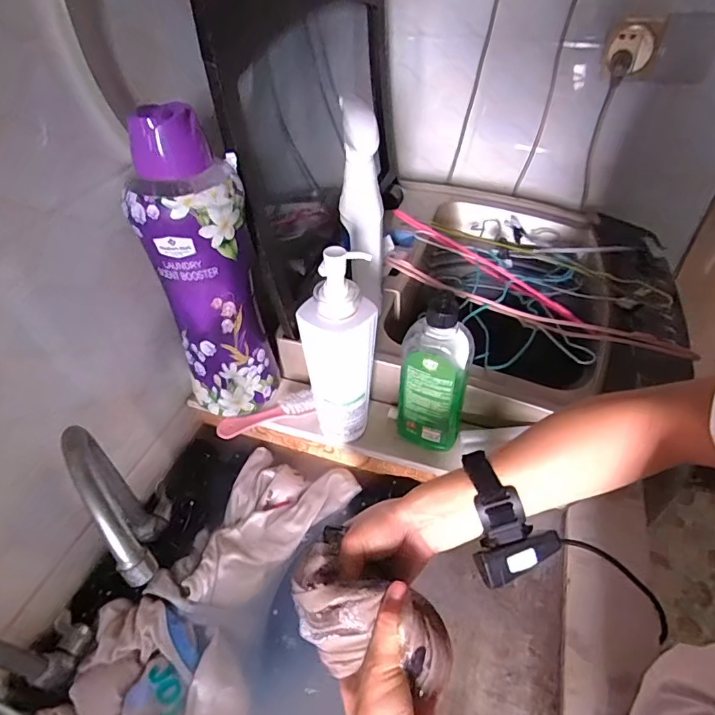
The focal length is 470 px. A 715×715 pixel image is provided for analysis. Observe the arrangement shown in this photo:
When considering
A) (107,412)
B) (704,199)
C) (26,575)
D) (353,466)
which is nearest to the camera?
(26,575)

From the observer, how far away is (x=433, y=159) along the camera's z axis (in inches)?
42.33

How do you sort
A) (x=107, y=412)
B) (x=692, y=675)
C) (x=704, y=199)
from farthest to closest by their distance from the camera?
(x=704, y=199)
(x=107, y=412)
(x=692, y=675)

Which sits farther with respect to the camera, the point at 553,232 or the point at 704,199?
the point at 704,199

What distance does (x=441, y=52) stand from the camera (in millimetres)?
941

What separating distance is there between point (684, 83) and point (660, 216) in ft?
0.856

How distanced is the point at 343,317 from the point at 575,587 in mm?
342

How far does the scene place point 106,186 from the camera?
0.444 meters

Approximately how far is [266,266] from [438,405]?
259mm

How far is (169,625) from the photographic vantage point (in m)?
0.487

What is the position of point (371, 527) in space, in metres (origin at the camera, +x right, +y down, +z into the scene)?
(0.011, 0.139, 0.382)

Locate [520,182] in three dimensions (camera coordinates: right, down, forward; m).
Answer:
(0.376, -0.404, 1.083)

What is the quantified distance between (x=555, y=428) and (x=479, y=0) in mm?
850

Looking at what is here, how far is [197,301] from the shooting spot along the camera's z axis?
49.4 cm

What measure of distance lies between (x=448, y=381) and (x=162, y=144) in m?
0.345

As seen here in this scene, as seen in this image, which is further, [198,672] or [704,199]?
[704,199]

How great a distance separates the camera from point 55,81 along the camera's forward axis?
374 mm

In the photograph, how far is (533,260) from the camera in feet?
2.581

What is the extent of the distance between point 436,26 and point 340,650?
3.411ft

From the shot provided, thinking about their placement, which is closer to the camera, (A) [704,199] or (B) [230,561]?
(B) [230,561]

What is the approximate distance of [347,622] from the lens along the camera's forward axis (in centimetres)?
33.5

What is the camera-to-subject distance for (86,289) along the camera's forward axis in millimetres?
446

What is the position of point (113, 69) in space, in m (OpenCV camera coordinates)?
(-0.218, -0.257, 0.420)
